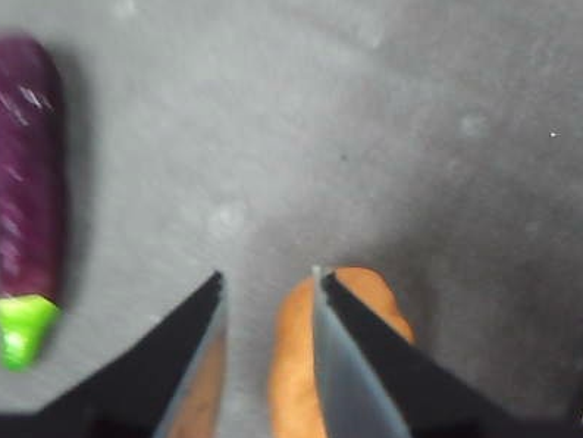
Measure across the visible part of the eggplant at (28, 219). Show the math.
Physical span ≈ 15.8 cm
Edge pixels: (12, 32), (40, 343)
Apparent span = √((40 - 12)² + (343 - 32)²) = 312 px
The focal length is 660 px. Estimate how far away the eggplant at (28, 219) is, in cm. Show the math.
Depth = focal length · physical span / apparent span = 660 · 15.8 / 312 = 33.4 cm
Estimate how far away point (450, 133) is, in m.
0.378
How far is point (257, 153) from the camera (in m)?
0.364
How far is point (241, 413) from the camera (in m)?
0.306
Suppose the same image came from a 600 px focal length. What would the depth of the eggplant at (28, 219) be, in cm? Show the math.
Depth = focal length · physical span / apparent span = 600 · 15.8 / 312 = 30.4 cm
